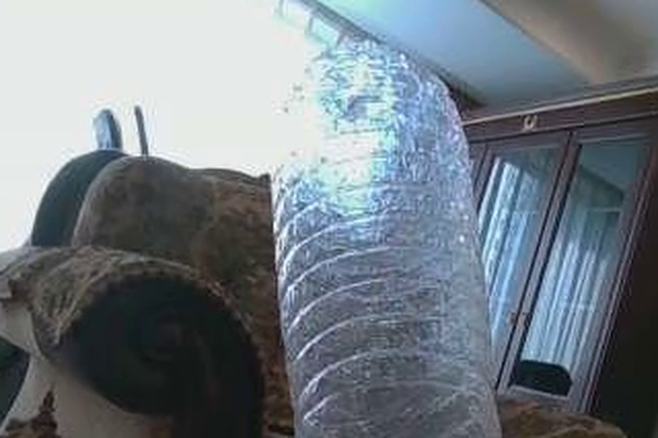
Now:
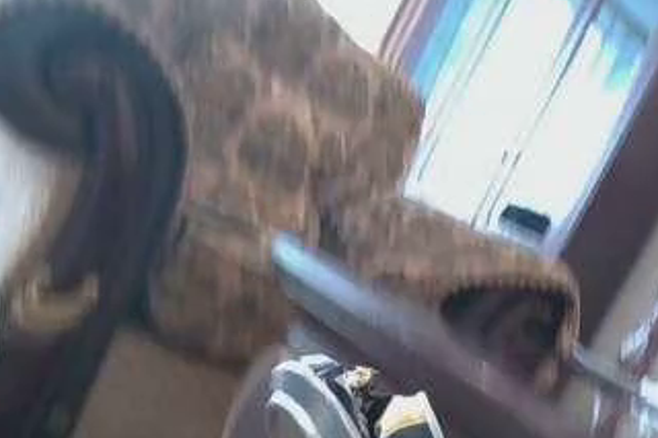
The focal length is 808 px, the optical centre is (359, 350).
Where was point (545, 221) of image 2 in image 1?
[564, 372]
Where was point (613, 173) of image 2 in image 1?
[622, 320]
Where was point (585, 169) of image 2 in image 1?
[594, 321]
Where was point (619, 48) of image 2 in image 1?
[600, 207]
